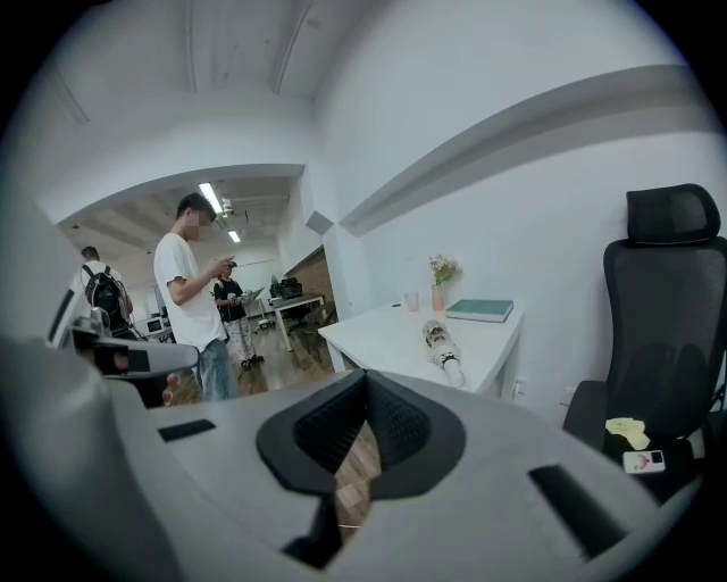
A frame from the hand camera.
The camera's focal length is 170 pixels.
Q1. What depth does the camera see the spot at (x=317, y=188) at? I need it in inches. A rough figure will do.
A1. approx. 54 in

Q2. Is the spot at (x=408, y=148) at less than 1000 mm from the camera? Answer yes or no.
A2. yes

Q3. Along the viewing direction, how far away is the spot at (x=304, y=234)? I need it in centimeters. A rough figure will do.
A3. approx. 262 cm

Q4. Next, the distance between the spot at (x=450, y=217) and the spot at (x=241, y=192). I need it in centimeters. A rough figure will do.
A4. approx. 371 cm

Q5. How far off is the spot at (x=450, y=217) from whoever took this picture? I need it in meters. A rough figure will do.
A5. approx. 0.75 m

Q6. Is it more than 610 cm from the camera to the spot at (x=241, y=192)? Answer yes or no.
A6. no

